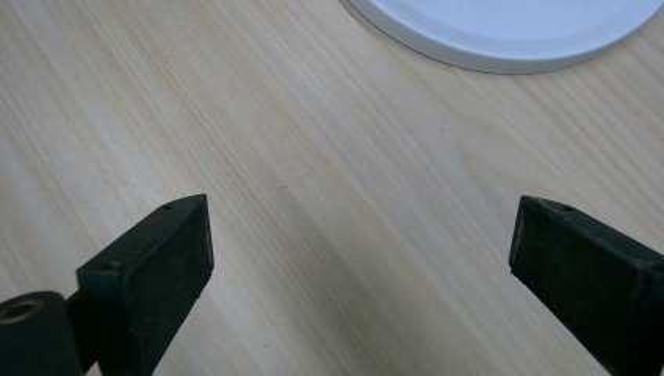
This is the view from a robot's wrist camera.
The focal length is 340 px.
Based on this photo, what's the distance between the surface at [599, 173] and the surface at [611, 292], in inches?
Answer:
about 5.2 in
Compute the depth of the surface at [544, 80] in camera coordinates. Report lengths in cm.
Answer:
about 17.7 cm
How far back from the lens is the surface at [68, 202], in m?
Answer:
about 0.155 m
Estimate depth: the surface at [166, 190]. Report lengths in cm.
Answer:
about 15.8 cm
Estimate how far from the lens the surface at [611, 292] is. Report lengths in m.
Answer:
about 0.064 m
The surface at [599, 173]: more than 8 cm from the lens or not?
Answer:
yes
